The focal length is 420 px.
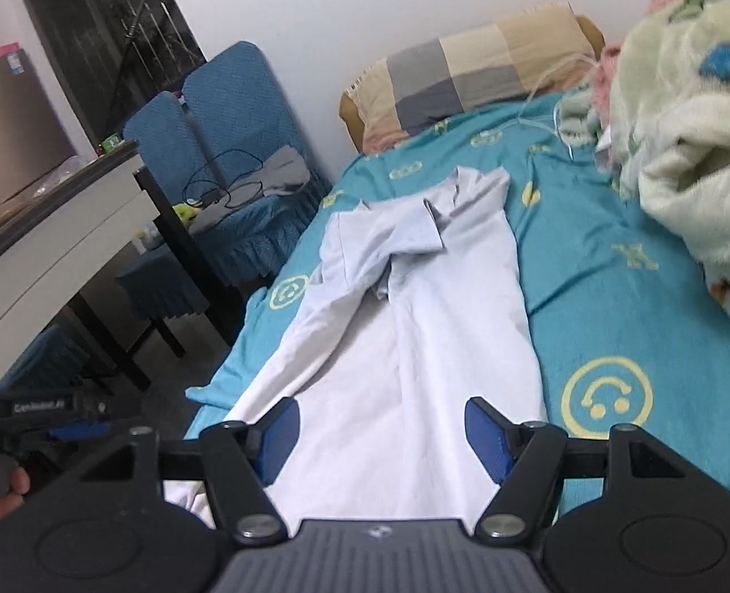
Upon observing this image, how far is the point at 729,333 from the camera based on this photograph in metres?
0.258

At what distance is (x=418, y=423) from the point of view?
1.023 ft

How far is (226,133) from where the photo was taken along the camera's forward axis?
1428 millimetres

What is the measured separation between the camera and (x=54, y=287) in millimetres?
642

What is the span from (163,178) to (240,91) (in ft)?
1.524

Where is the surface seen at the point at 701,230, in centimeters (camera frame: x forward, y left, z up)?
(20.6, -21.9, 4.5)

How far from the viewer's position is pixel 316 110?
1382 millimetres

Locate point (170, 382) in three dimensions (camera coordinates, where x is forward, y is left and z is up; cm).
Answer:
(147.7, 75.7, -32.8)

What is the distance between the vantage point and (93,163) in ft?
2.350

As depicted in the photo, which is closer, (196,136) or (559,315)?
(559,315)

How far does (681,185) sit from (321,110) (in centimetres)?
132.8

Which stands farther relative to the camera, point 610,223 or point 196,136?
point 196,136

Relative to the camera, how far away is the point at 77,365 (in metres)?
1.519

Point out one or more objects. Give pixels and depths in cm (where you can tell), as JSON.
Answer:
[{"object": "white desk", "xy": [21, 261]}, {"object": "checked pillow", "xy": [465, 70], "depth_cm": 96.1}]

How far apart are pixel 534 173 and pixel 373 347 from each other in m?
0.390

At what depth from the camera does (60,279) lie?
655mm

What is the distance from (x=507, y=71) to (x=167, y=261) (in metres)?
1.158

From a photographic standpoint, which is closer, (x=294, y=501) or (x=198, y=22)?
(x=294, y=501)
